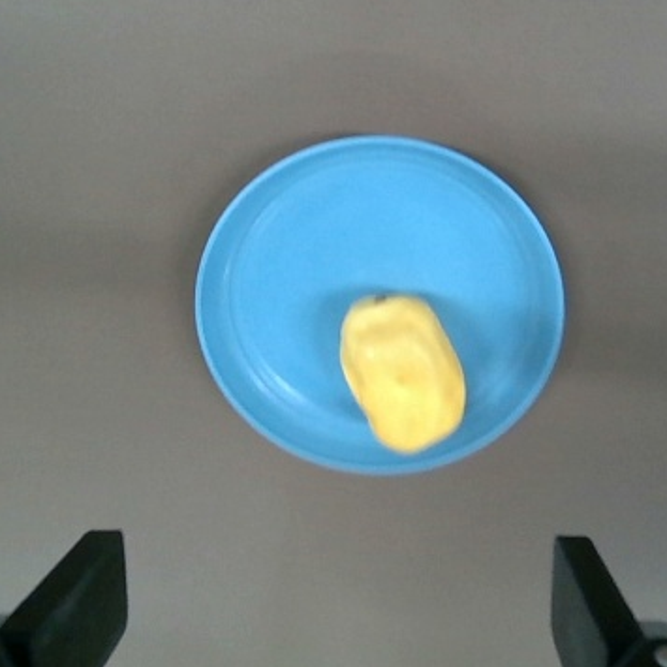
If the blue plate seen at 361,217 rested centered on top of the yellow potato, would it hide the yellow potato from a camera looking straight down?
Yes
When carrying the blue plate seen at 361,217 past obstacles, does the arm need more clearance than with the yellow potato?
Yes
